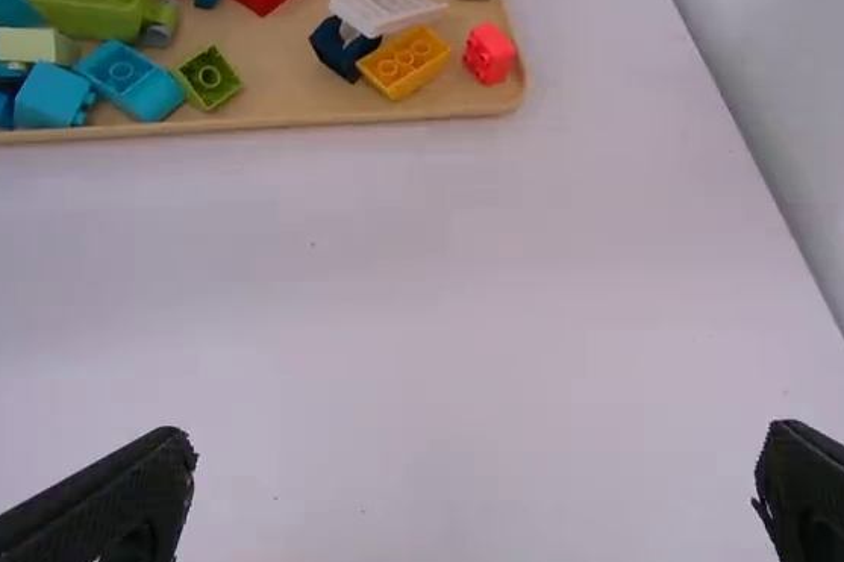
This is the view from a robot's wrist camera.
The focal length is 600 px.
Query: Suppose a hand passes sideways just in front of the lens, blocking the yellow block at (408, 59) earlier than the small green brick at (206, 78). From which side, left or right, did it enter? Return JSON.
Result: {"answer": "right"}
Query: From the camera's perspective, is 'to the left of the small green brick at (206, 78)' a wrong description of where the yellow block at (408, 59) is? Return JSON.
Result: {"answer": "yes"}
